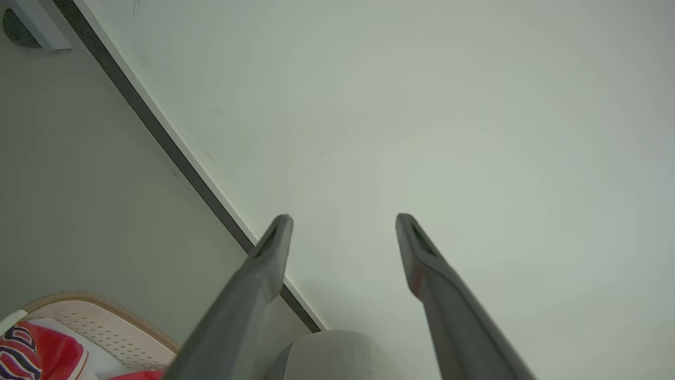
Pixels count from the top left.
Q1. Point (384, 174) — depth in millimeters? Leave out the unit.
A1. 680

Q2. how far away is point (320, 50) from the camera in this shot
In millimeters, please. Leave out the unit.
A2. 547

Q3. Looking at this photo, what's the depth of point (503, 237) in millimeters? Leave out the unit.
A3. 755

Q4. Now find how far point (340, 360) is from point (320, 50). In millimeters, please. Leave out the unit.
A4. 714

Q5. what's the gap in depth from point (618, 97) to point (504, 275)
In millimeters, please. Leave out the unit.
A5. 278

